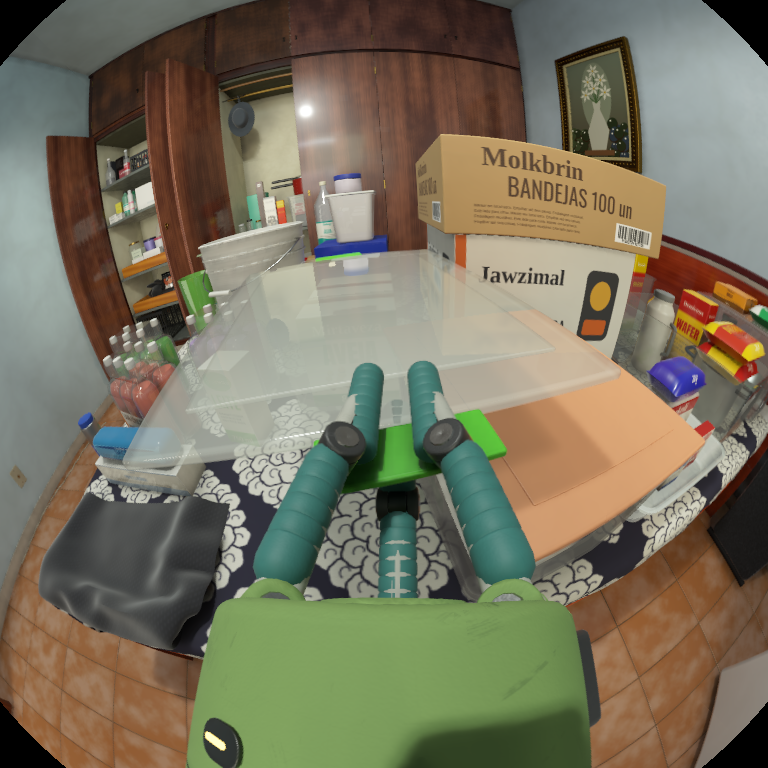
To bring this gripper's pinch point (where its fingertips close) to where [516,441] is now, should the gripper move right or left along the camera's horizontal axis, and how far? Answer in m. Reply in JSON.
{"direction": "right", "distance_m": 0.091}

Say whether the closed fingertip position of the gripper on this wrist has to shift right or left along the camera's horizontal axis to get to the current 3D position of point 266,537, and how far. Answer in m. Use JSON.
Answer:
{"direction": "left", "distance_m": 0.032}

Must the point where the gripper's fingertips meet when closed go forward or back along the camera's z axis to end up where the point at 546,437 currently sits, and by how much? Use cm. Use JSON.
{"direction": "forward", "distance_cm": 7.1}

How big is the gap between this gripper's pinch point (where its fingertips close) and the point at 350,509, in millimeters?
316

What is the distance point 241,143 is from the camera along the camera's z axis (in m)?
1.741

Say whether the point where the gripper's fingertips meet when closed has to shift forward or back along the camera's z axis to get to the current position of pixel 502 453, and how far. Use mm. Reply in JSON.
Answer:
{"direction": "back", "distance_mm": 28}

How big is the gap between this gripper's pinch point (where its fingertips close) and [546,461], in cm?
12.8

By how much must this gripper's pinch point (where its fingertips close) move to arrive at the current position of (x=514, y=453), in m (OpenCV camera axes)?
(0.086, 0.041, 0.063)

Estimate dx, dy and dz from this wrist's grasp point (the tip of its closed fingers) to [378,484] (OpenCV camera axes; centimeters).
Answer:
(-0.7, 2.6, -3.4)

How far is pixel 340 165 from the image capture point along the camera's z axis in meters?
1.602

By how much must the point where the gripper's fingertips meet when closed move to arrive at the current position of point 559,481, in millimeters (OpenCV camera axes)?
(110, 56, 37)

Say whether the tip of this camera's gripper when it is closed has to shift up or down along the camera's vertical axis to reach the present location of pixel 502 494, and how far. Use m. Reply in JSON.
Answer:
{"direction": "down", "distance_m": 0.020}

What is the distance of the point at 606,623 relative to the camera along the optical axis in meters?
0.499

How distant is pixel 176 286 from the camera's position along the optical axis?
4.641 feet

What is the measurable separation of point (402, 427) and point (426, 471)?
23mm

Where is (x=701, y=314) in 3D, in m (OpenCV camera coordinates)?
(0.794, -0.174, 0.432)

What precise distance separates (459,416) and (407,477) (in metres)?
0.036

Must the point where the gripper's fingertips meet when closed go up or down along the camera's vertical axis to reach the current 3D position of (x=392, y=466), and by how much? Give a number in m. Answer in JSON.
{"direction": "down", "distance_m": 0.021}

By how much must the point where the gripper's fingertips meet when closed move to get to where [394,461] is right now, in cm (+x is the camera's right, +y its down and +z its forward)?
(-0.2, 1.9, -2.8)

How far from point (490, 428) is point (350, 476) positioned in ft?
0.185
